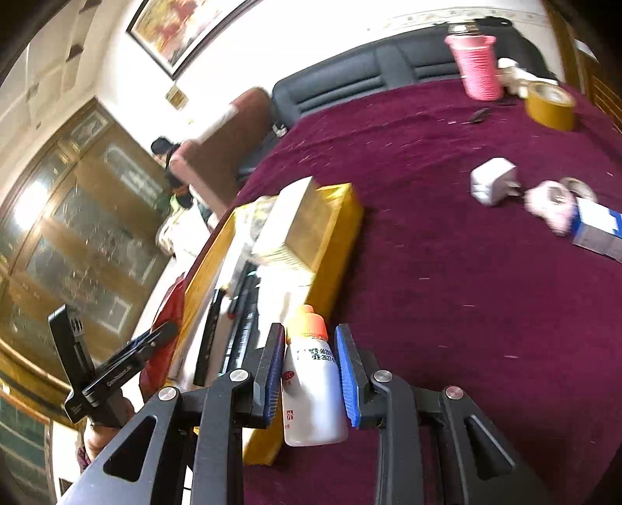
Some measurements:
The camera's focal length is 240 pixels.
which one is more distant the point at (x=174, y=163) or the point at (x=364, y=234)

the point at (x=174, y=163)

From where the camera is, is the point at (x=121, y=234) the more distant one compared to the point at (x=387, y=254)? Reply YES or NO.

YES

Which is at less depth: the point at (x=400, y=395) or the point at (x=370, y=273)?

the point at (x=400, y=395)

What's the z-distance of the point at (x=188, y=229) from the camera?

168.8 cm

